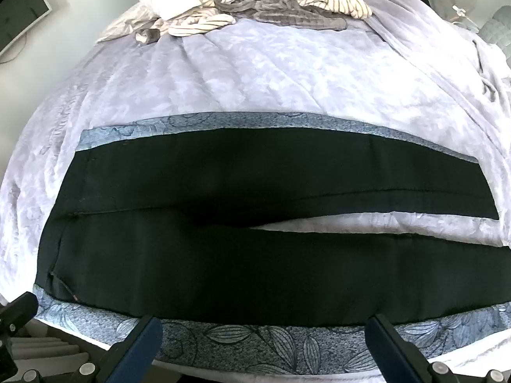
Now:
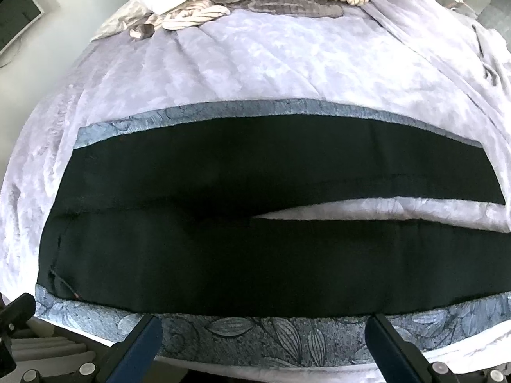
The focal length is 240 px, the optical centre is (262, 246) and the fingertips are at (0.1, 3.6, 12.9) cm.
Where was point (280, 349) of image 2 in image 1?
[276, 357]
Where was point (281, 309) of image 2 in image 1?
[277, 317]
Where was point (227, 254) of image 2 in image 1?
[226, 262]
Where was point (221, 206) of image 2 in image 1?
[221, 215]
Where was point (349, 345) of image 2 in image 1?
[343, 354]
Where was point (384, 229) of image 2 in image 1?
[379, 242]
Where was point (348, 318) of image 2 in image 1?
[343, 328]
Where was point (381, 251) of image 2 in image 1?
[376, 264]
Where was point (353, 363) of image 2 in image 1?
[346, 371]
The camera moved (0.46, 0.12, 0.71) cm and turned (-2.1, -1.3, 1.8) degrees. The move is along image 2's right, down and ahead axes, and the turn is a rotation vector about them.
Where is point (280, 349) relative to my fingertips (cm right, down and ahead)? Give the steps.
Match in image 1: (276, 357)
Lens distortion: small
Without the rotation = (276, 357) rotated by (2.1, 1.3, -1.8) degrees = (284, 346)
Disparity in x = 284 - 280 = 4 px, too small to triangulate
Depth by eye ≈ 21.1 cm
Right of the camera ≈ 1.8 cm
Down from the camera ≈ 9.8 cm
Offset = (right, down, depth) - fingertips = (1.8, 9.8, 21.1) - (0.1, 3.6, 12.9) = (1.7, 6.2, 8.2) cm
Would the fingertips close on that exact spot? no
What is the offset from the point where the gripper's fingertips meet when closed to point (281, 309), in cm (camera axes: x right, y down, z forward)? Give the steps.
Match in image 1: (277, 317)
Lens distortion: small
Without the rotation = (277, 317) rotated by (2.1, 1.3, -1.8) degrees = (284, 307)
Disparity in x = 284 - 281 = 3 px, too small to triangulate
Depth by eye ≈ 21.9 cm
Right of the camera ≈ 1.8 cm
Down from the camera ≈ 6.0 cm
Offset = (right, down, depth) - fingertips = (1.8, 6.0, 21.9) - (0.1, 3.6, 12.9) = (1.7, 2.4, 9.0) cm
Would the fingertips close on that exact spot? no
